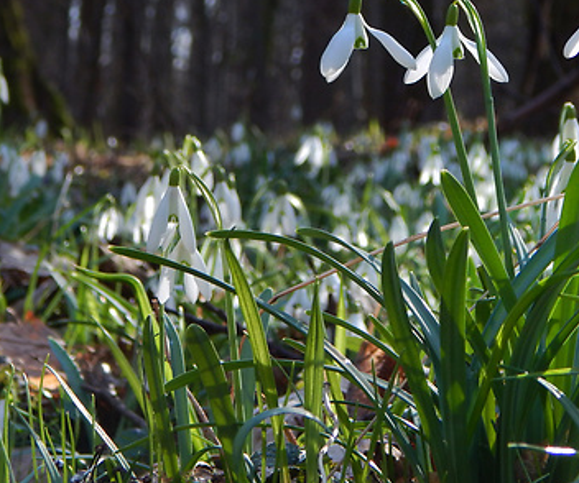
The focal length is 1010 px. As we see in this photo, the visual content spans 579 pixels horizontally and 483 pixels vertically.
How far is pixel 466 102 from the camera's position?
64.3ft

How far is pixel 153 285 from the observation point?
6.61 feet

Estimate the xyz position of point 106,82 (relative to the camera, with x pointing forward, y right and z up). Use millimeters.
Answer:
(24387, -4423, 3828)

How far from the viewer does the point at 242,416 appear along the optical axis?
58.6 inches

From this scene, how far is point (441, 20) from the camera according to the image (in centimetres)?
1003

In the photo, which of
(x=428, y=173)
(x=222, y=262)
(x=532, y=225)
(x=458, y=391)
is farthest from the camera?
(x=428, y=173)

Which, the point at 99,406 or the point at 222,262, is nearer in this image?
the point at 222,262

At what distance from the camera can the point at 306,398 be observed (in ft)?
4.54

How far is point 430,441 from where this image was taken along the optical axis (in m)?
1.36

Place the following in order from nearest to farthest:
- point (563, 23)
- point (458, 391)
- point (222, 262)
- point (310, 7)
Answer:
point (458, 391)
point (222, 262)
point (563, 23)
point (310, 7)

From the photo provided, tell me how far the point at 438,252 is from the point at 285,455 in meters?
0.34

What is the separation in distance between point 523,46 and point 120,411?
6.32 metres

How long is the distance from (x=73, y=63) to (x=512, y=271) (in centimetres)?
2081

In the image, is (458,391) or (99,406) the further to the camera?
(99,406)

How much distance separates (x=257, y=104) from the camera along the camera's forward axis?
12853 mm

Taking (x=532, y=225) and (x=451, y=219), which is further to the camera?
(x=451, y=219)

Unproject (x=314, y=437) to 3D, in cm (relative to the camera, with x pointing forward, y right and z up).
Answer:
(134, 3, -25)

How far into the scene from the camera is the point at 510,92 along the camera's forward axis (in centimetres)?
762

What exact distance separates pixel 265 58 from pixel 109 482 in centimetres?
1144

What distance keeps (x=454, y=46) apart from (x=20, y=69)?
7.03 meters

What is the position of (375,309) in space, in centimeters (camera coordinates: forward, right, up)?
(261, 22, -17)

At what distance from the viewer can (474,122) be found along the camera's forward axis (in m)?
8.22

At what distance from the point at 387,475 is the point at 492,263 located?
0.35 metres
